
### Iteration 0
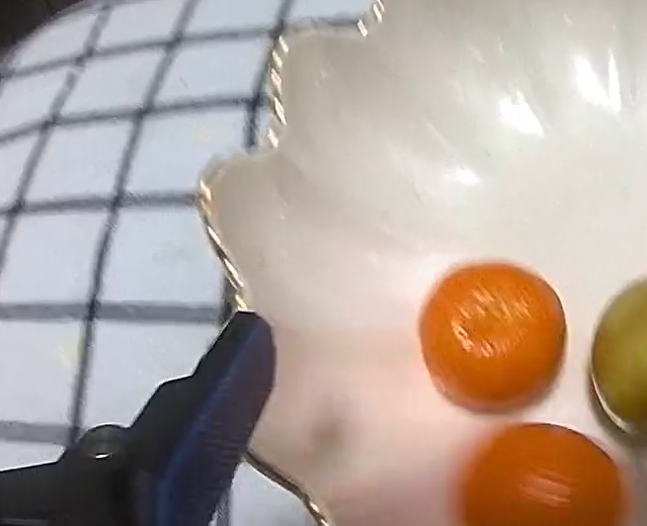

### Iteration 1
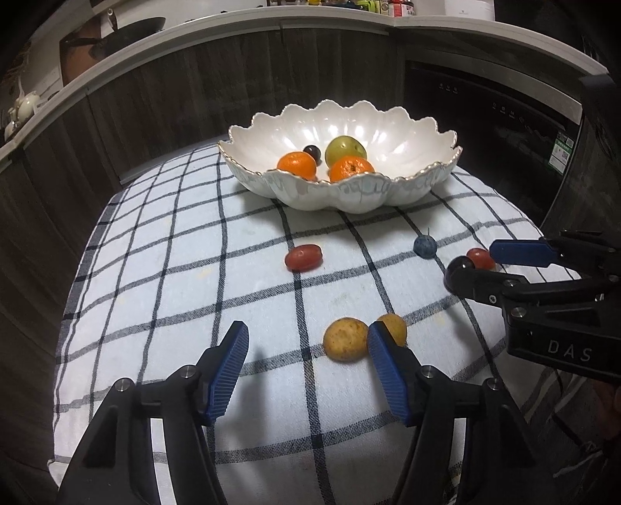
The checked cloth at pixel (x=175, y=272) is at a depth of nineteen centimetres.
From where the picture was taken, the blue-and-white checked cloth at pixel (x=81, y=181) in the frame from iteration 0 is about twenty-eight centimetres away.
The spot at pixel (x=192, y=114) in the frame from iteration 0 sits twenty-eight centimetres from the camera.
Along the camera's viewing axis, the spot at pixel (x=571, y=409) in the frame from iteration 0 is eighteen centimetres out.
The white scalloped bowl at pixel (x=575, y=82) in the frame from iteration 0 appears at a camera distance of twenty-three centimetres.
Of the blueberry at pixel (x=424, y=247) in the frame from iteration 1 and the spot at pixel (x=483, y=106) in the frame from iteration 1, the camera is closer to the blueberry at pixel (x=424, y=247) in the frame from iteration 1.
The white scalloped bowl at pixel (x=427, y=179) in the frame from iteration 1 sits seventeen centimetres from the camera.
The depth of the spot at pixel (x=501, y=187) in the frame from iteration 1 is forty-four centimetres.
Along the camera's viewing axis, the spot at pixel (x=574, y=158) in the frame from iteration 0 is twenty-three centimetres out.
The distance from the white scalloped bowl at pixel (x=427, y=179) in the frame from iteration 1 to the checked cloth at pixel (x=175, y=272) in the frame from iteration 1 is twenty-three centimetres.
